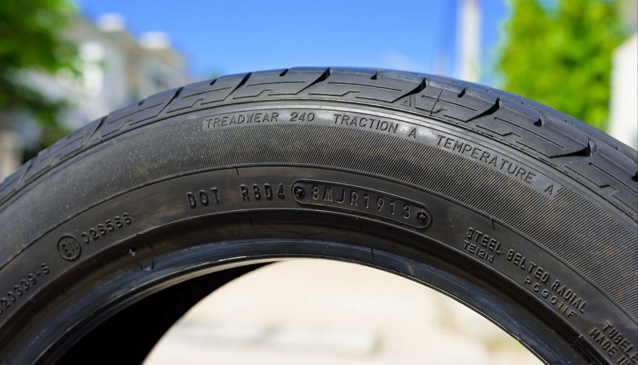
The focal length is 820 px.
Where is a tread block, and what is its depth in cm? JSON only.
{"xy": [531, 130], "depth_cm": 46.3}
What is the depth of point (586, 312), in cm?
44.1
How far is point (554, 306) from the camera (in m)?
0.45
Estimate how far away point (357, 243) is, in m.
0.49
